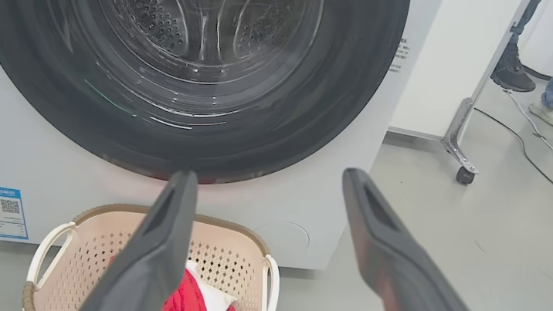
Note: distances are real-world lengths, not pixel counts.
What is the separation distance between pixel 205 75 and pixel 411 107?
2.760 feet

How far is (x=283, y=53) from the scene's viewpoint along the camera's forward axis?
0.464m

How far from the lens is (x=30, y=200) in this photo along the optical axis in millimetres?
528

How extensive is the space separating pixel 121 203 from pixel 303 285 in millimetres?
366

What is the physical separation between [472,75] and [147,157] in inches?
37.91

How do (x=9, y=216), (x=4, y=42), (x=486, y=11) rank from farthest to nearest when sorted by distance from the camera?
(x=486, y=11) > (x=9, y=216) > (x=4, y=42)

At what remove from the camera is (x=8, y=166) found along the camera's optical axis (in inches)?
19.56

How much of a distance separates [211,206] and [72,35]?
29.6 centimetres

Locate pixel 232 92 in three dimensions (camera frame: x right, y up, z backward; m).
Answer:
(-0.056, 0.081, -0.485)

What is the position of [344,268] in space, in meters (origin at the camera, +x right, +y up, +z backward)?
(0.142, -0.232, -0.793)

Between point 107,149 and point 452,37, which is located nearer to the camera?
point 107,149

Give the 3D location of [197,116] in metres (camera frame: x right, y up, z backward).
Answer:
(-0.098, 0.049, -0.471)

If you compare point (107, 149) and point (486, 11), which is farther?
point (486, 11)

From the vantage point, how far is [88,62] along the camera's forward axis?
1.404 feet

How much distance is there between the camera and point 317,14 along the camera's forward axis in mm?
430

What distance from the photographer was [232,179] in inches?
19.53

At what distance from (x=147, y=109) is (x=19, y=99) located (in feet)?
0.512

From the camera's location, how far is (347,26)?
1.405ft

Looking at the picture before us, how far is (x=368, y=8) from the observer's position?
0.409 meters

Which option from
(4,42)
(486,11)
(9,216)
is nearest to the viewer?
(4,42)

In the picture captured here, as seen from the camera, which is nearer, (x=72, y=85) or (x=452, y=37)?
(x=72, y=85)

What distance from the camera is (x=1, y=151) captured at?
48.4cm

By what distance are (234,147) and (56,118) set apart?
0.215 meters
